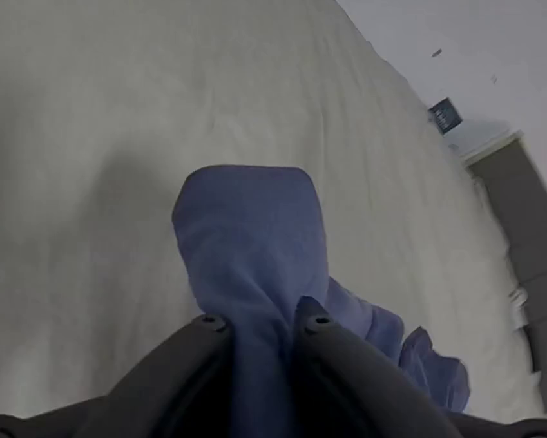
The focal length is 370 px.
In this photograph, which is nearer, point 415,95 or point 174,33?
point 174,33

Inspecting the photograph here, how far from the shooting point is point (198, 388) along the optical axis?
0.077 m

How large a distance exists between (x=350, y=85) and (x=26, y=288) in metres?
0.577

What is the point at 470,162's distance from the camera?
1416 mm

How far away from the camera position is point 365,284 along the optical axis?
1.210ft

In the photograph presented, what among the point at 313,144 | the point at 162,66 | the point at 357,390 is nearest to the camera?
the point at 357,390

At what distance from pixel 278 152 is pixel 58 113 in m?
0.201

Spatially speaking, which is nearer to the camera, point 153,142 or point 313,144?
point 153,142

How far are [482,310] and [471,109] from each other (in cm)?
106.3

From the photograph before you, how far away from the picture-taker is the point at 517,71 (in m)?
1.214

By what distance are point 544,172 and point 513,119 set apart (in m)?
0.566

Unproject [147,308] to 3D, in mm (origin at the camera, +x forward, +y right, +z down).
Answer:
(189, -67, 50)

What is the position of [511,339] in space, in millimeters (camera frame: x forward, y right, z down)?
(795, 597, 339)

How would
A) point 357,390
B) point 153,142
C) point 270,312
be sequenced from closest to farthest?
point 357,390 → point 270,312 → point 153,142

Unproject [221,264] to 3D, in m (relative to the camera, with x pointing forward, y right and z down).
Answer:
(0.109, -0.015, 0.014)

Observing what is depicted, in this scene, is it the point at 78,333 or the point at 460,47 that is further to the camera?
the point at 460,47

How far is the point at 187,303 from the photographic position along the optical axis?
0.208m

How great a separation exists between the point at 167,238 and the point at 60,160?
2.99 inches

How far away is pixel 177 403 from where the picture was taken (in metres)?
0.069

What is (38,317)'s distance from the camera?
14.4 centimetres

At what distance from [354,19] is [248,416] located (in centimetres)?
127.4

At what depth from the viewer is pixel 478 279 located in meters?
0.745

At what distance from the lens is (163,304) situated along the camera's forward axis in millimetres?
197
